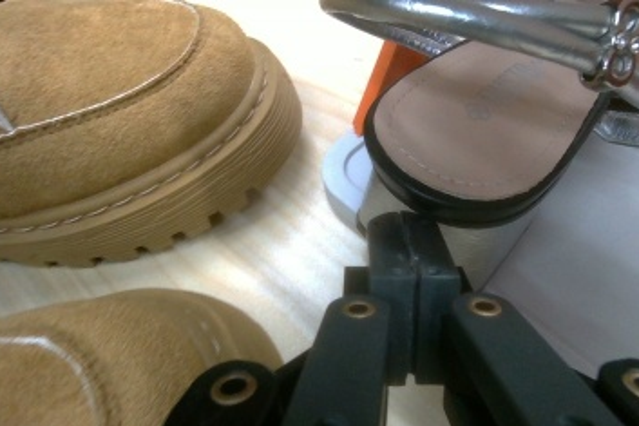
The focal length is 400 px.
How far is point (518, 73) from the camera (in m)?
0.112
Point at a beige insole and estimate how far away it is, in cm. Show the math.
Pixel: (480, 118)
Edge pixels: (386, 95), (567, 148)
Span in pixels = √((567 − 386)² + (148 − 95)²) = 189 px
Physical span ≈ 4.9 cm
Depth = focal length × physical span ÷ span in pixels = 400 × 4.9 ÷ 189 = 10.4 cm
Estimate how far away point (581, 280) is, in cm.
13.0
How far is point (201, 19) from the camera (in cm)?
13.9
